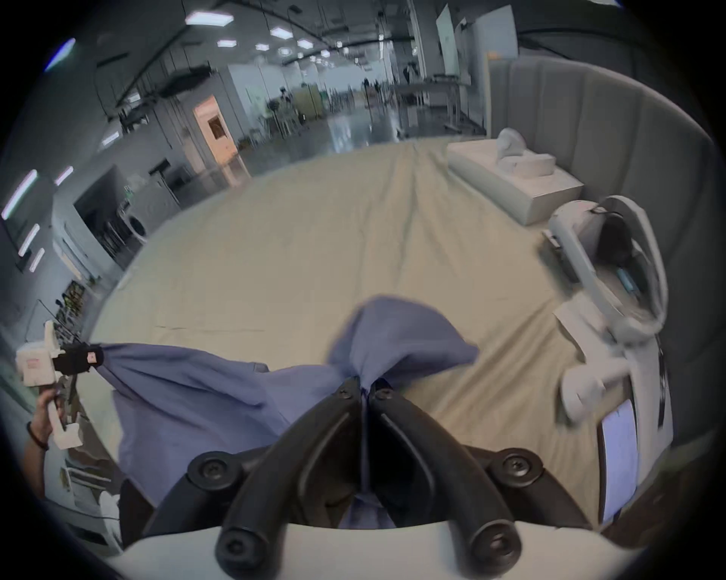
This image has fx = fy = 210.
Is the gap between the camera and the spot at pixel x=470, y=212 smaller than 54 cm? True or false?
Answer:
true
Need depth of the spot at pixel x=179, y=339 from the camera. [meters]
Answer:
roughly 0.303 m
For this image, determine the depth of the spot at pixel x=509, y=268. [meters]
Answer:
roughly 0.261 m
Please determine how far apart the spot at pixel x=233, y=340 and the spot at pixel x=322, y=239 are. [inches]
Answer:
roughly 9.0 in
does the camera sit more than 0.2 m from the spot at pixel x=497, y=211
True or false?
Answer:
true
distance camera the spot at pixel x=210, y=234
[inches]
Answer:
roughly 20.8 in
